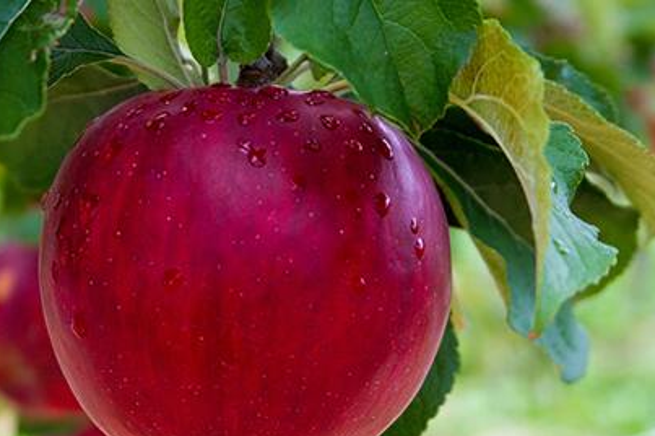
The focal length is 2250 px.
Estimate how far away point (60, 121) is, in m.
0.54
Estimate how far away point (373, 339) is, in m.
0.45
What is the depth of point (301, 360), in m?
0.44
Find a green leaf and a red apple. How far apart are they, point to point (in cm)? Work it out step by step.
Green leaf: pixel (514, 129), depth: about 43.5 cm
Red apple: pixel (246, 275), depth: about 43.7 cm
Gap across the image: about 5.9 cm
Depth gap = 43.7 - 43.5 = 0.2 cm
Straight-line distance = sqrt(gap across the image^2 + depth gap^2) = sqrt(5.9^2 + 0.2^2) = 5.9 cm
